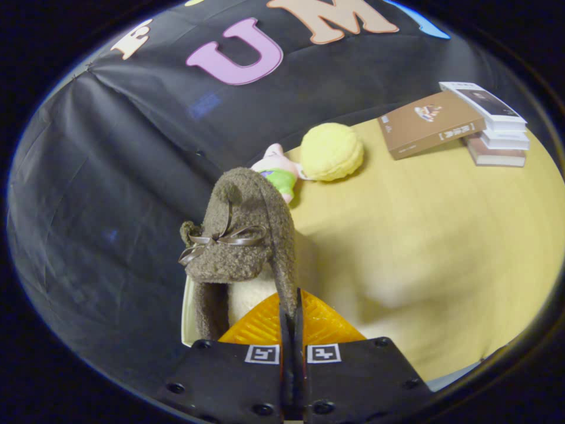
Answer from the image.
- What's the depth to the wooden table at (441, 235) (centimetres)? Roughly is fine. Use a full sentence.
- The camera sees the wooden table at (441, 235) at a depth of 25 centimetres.
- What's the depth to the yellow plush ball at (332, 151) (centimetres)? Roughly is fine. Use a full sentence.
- The camera sees the yellow plush ball at (332, 151) at a depth of 39 centimetres.
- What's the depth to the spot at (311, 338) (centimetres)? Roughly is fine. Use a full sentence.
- The camera sees the spot at (311, 338) at a depth of 8 centimetres.
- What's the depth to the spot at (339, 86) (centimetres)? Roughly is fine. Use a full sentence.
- The camera sees the spot at (339, 86) at a depth of 50 centimetres.
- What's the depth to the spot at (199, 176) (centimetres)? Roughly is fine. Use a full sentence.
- The camera sees the spot at (199, 176) at a depth of 80 centimetres.
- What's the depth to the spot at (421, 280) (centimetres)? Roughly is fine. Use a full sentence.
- The camera sees the spot at (421, 280) at a depth of 24 centimetres.
